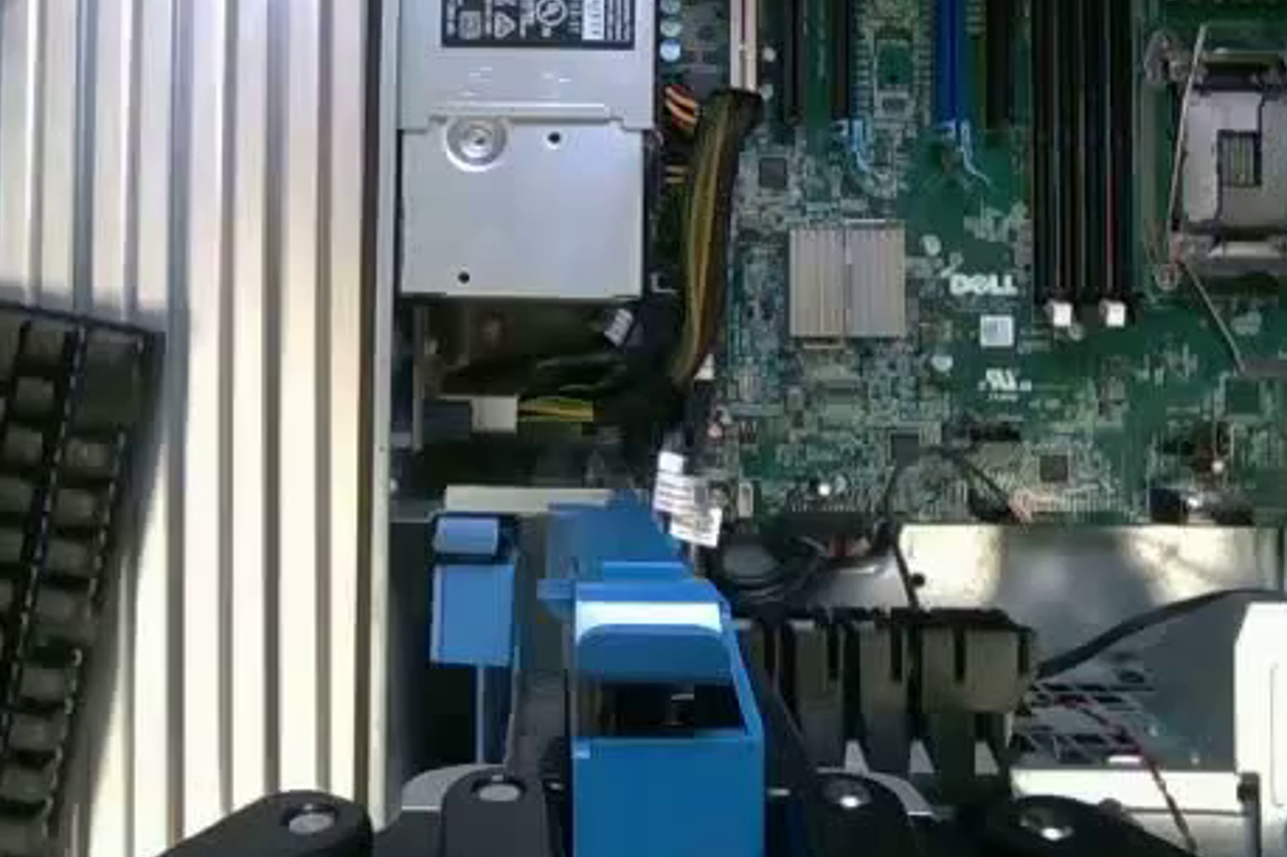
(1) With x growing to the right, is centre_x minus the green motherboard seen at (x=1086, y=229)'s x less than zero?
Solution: Yes
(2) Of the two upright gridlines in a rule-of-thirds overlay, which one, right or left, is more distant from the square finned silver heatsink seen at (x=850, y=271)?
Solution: Left
